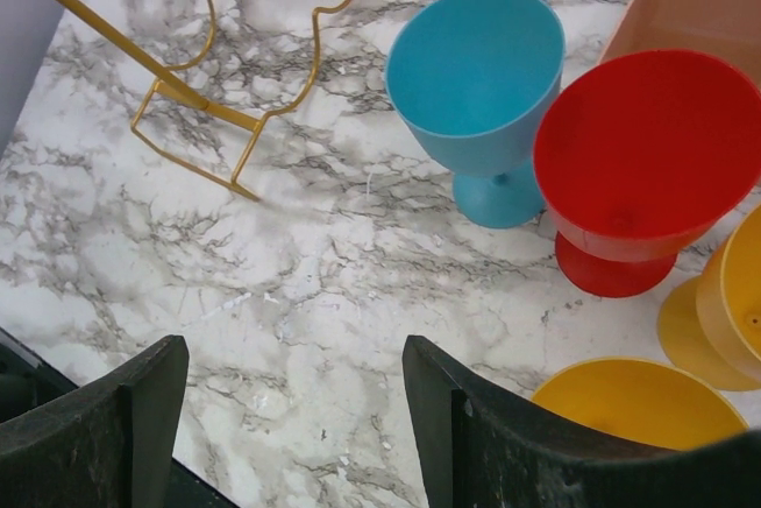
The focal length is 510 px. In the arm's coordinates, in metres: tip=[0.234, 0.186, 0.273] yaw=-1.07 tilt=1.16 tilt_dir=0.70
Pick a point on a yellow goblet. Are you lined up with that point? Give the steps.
Yellow goblet: pixel (752, 279)
Spot straight below the gripper: (458, 383)
Offset right in the image ≈ 0.164 m
Offset up in the image ≈ 0.044 m
Image right, in the arm's axes = (cos(yaw), sin(yaw)) = (cos(-1.07), sin(-1.07)) = (0.480, -0.877)
Image up, in the arm's axes = (-sin(yaw), cos(yaw)) = (0.877, 0.480)
Move = offset right · image right + offset up · image up = 0.164 · (0.480, -0.877) + 0.044 · (0.877, 0.480) = (0.117, -0.123) m
Target = tip + move = (0.234, 0.186) + (0.117, -0.123) = (0.351, 0.063) m
Length of the move = √(0.117² + (-0.123)²) = 0.170 m
Lined up (within 0.02 m)? 0.170 ≥ 0.02, so no
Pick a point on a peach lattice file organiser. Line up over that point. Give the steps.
Peach lattice file organiser: pixel (748, 30)
Spot straight below the gripper: (458, 383)
Offset right in the image ≈ 0.185 m
Offset up in the image ≈ 0.179 m
Image right, in the arm's axes = (cos(yaw), sin(yaw)) = (cos(-1.07), sin(-1.07)) = (0.480, -0.877)
Image up, in the arm's axes = (-sin(yaw), cos(yaw)) = (0.877, 0.480)
Move = offset right · image right + offset up · image up = 0.185 · (0.480, -0.877) + 0.179 · (0.877, 0.480) = (0.246, -0.076) m
Target = tip + move = (0.234, 0.186) + (0.246, -0.076) = (0.480, 0.110) m
Length of the move = √(0.246² + (-0.076)²) = 0.257 m
Lined up already (within 0.02 m)? 0.257 ≥ 0.02, so no
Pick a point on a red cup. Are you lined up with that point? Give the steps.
Red cup: pixel (652, 143)
Spot straight below the gripper: (458, 383)
Offset right in the image ≈ 0.122 m
Offset up in the image ≈ 0.102 m
Image right, in the arm's axes = (cos(yaw), sin(yaw)) = (cos(-1.07), sin(-1.07)) = (0.480, -0.877)
Image up, in the arm's axes = (-sin(yaw), cos(yaw)) = (0.877, 0.480)
Move = offset right · image right + offset up · image up = 0.122 · (0.480, -0.877) + 0.102 · (0.877, 0.480) = (0.148, -0.058) m
Target = tip + move = (0.234, 0.186) + (0.148, -0.058) = (0.382, 0.128) m
Length of the move = √(0.148² + (-0.058)²) = 0.159 m
Lined up (within 0.02 m)? 0.159 ≥ 0.02, so no
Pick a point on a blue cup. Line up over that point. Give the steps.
Blue cup: pixel (477, 51)
Spot straight below the gripper: (458, 383)
Offset right in the image ≈ 0.049 m
Offset up in the image ≈ 0.173 m
Image right, in the arm's axes = (cos(yaw), sin(yaw)) = (cos(-1.07), sin(-1.07)) = (0.480, -0.877)
Image up, in the arm's axes = (-sin(yaw), cos(yaw)) = (0.877, 0.480)
Move = offset right · image right + offset up · image up = 0.049 · (0.480, -0.877) + 0.173 · (0.877, 0.480) = (0.175, 0.040) m
Target = tip + move = (0.234, 0.186) + (0.175, 0.040) = (0.409, 0.226) m
Length of the move = √(0.175² + 0.040²) = 0.180 m
Lined up already (within 0.02 m)? 0.180 ≥ 0.02, so no
